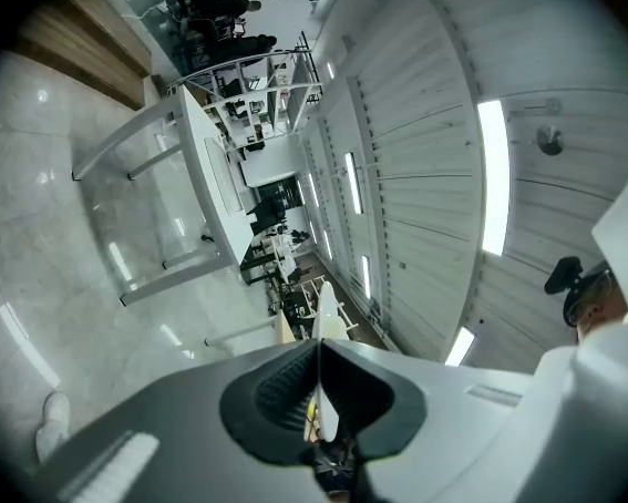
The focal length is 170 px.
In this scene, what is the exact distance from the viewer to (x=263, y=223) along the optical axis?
2.101 m

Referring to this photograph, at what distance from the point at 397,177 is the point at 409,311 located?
225.9cm

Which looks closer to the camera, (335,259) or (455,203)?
(455,203)

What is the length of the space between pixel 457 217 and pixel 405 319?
222.1 cm

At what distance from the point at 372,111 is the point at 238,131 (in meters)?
2.150

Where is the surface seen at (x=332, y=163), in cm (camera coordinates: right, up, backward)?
(42.5, 204.5, -363.5)

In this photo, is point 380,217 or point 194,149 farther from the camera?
point 380,217

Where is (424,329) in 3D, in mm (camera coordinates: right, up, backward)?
(1862, -1304, -2331)

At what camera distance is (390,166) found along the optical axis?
6.848 ft

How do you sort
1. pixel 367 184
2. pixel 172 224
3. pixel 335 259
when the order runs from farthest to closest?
pixel 335 259 → pixel 367 184 → pixel 172 224

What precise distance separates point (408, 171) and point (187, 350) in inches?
108.27

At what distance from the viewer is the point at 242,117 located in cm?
256.8

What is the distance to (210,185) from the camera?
1.678 feet

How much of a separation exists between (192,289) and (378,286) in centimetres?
308.5

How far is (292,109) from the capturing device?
234.8cm

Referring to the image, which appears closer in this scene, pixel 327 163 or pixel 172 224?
pixel 172 224

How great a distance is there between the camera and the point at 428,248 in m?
1.921

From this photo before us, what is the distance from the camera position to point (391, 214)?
2446 mm

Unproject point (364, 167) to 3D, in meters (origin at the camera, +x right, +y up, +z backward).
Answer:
(0.766, 1.281, -2.353)

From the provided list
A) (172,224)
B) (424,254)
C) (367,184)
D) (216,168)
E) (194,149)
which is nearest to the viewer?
(194,149)

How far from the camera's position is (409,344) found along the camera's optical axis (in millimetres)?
2871

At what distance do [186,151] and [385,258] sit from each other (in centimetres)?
304.2

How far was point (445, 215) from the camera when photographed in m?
1.519
